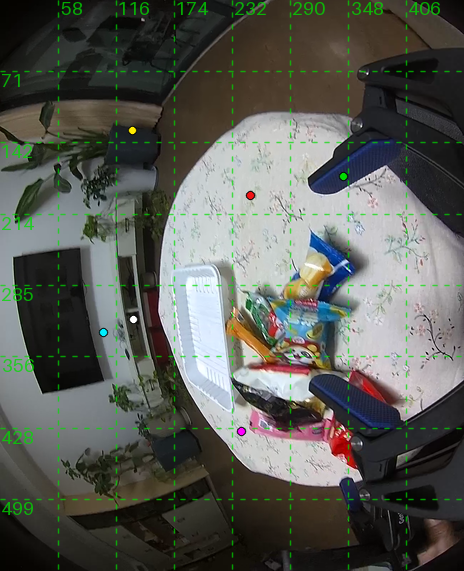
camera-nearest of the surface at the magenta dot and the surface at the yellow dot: surface at the magenta dot
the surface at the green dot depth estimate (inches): 3.3
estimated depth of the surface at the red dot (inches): 11.2
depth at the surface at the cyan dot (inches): 70.9
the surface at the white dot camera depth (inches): 76.7
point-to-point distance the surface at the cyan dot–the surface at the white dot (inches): 14.1
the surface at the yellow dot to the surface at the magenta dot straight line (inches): 94.9
